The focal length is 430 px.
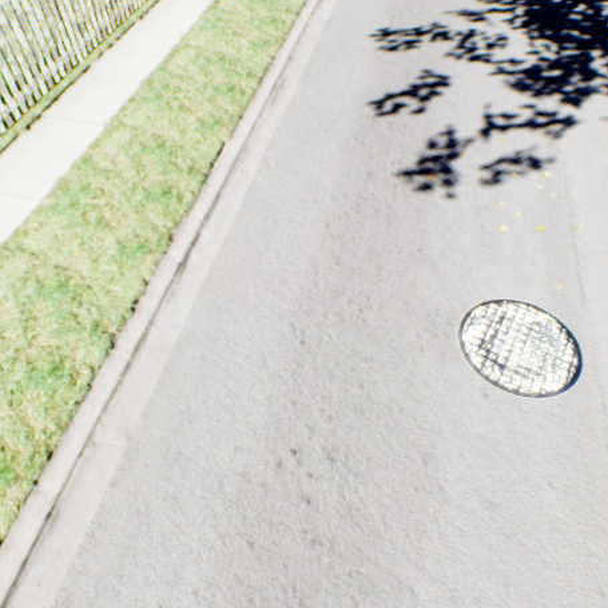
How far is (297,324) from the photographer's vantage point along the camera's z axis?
445cm

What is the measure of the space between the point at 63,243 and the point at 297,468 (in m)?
3.77

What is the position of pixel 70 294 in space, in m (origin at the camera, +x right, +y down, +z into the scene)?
(-2.52, -0.09, 4.47)

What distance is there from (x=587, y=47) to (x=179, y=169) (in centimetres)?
767

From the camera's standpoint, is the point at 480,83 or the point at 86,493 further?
the point at 480,83

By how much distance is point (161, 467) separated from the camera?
3.47m

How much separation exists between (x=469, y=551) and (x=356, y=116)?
19.9 feet

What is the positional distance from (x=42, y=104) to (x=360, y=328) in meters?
6.33

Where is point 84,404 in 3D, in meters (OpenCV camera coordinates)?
(-1.99, 0.91, 3.69)

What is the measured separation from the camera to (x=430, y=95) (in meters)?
7.33

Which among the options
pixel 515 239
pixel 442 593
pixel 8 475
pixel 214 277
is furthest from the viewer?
pixel 515 239

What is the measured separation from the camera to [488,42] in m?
8.54

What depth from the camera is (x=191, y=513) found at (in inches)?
128

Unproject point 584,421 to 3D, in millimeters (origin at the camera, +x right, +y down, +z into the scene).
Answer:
(2463, 1055, 3856)

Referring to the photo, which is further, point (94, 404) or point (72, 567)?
point (94, 404)

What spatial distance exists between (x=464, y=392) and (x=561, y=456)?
0.91m

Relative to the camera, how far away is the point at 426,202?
568cm

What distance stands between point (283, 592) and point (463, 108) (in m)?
7.05

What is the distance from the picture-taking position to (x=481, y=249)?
5172 millimetres

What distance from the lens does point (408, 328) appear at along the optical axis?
4.44 metres

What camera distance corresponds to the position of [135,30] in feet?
28.2

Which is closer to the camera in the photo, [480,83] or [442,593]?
[442,593]

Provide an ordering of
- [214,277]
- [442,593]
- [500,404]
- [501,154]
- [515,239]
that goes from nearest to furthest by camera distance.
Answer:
[442,593] < [500,404] < [214,277] < [515,239] < [501,154]
